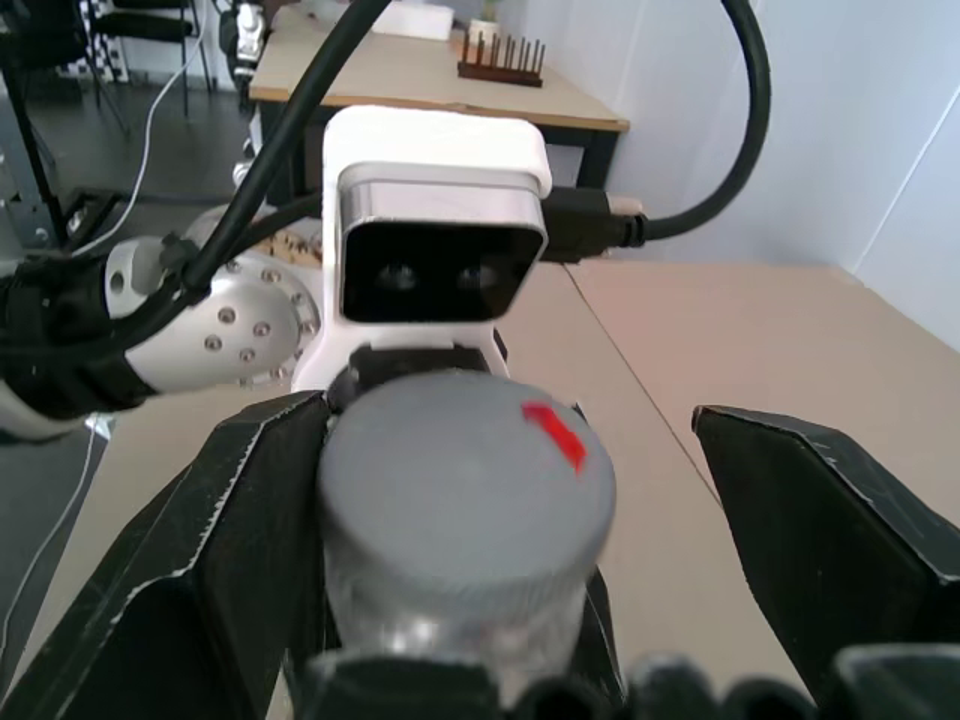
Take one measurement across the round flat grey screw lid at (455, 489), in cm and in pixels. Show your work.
Real span: about 4.4 cm
Opposite edges: (320, 482), (614, 499)
Span in the image = sqrt((614 - 320)^2 + (499 - 482)^2) = 294 px
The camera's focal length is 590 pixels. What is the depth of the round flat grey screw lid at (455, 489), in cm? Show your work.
Depth = focal length * real span / span in the image = 590 * 4.4 / 294 = 8.8 cm
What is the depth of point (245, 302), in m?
0.202
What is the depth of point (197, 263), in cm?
13.2
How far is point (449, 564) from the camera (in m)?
0.077
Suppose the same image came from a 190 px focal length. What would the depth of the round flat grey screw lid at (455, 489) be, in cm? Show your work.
Depth = focal length * real span / span in the image = 190 * 4.4 / 294 = 2.8 cm
